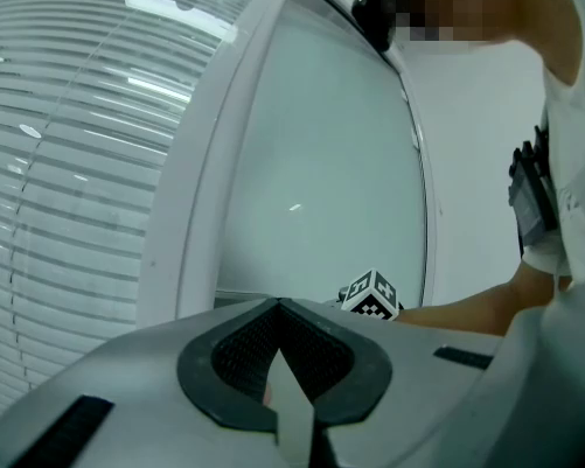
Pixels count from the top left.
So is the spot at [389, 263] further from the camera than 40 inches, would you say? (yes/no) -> no
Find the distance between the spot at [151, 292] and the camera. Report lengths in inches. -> around 5.0 inches
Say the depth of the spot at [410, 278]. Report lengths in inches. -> around 24.7 inches
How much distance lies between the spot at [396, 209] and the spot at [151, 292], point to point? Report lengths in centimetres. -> around 63.5 centimetres
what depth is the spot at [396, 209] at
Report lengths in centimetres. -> around 53.9 centimetres
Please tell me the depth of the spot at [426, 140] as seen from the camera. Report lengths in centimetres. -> around 79.4 centimetres
